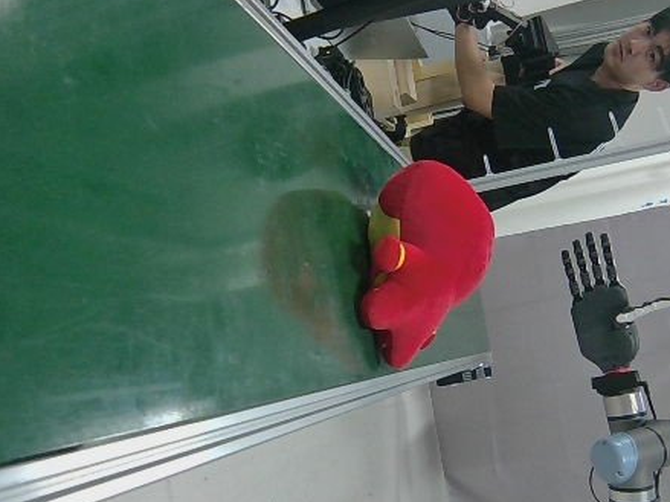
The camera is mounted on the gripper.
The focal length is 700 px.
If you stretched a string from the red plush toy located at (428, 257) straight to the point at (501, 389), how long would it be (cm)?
116.2 cm
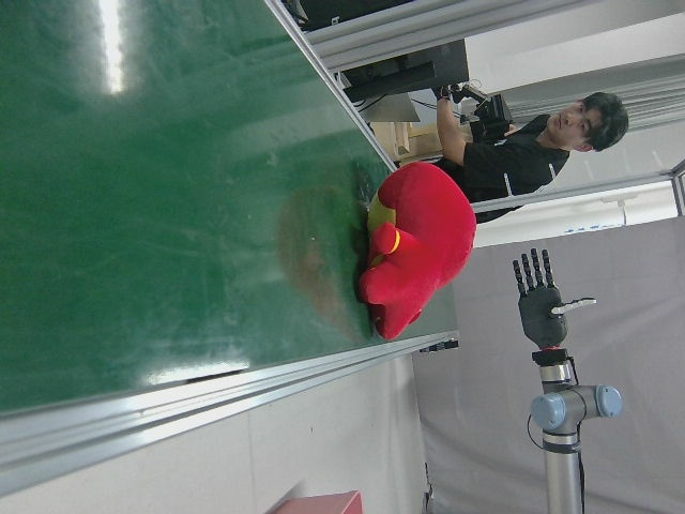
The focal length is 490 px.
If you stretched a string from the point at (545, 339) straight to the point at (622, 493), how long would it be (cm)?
62.8 cm
